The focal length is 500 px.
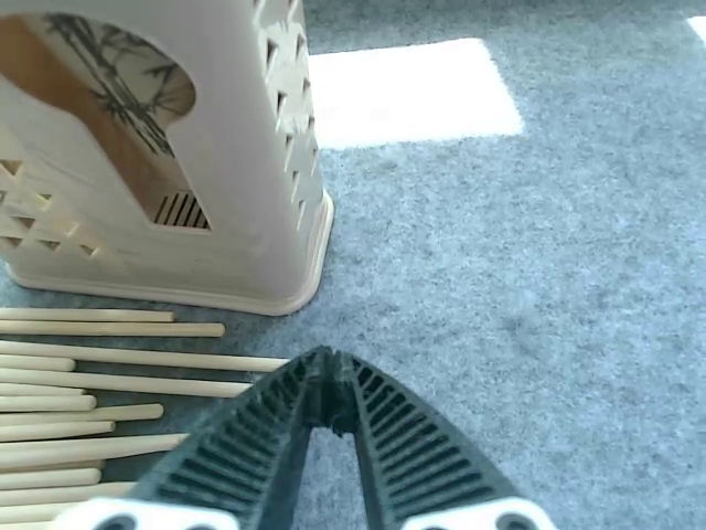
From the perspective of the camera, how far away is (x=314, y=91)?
0.292 metres

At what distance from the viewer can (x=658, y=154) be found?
26.1cm

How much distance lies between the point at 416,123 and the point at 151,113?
17.3cm

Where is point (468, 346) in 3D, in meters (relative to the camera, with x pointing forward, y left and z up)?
(0.205, -0.042, -0.033)

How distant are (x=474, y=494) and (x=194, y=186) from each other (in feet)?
0.367

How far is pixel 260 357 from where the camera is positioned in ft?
0.664

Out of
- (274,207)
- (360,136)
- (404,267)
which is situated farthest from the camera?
(360,136)

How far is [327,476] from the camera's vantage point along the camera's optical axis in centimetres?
17.9

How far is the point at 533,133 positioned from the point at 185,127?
0.663ft

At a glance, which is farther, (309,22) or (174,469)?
(309,22)

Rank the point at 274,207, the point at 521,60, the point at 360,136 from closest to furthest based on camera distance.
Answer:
the point at 274,207, the point at 360,136, the point at 521,60

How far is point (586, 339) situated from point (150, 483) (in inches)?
7.01

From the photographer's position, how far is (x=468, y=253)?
229 mm

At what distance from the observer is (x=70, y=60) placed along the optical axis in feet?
0.381

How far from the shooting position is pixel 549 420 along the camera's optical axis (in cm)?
18.8

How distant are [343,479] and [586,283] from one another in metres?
0.132

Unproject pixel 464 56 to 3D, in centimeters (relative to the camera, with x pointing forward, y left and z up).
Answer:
(30.7, -6.1, 12.9)

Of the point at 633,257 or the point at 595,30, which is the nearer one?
the point at 633,257

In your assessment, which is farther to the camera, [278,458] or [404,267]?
[404,267]

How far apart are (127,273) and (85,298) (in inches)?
1.28

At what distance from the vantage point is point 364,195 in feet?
0.814

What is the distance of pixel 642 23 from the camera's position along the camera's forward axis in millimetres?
324

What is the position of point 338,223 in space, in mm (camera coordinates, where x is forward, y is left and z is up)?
(239, 13, 20)
